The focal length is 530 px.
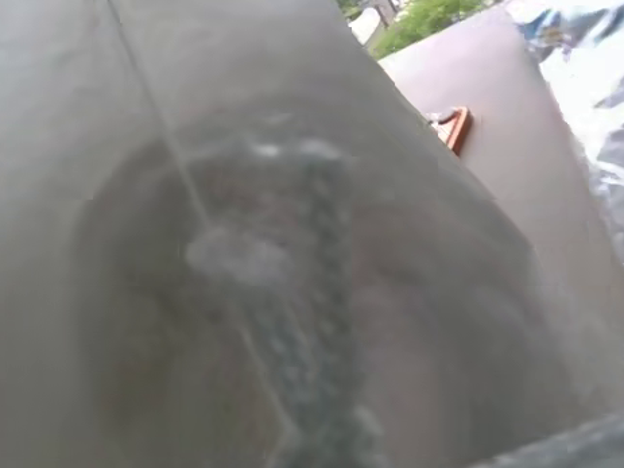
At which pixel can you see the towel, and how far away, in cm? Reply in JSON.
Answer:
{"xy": [306, 385], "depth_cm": 6.9}

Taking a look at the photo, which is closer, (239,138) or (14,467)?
(14,467)

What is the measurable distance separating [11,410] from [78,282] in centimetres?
2.3

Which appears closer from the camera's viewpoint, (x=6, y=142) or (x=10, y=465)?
(x=10, y=465)

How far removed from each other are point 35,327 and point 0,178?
30mm

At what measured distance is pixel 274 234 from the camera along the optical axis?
9.0 centimetres

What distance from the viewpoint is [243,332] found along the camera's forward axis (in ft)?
0.242

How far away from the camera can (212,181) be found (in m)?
0.097

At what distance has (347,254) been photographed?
0.308ft

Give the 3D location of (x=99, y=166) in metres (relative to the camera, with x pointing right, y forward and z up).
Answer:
(-0.041, 0.100, 0.013)

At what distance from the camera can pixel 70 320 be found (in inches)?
3.17

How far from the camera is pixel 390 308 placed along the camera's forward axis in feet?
0.324

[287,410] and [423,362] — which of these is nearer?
[287,410]

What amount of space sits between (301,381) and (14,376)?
4.2 cm

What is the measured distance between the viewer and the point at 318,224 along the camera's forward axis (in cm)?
9.3

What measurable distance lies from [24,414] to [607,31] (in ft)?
1.089

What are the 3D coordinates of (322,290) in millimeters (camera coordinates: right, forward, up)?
(2, 82, -9)

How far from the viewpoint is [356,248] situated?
0.100m
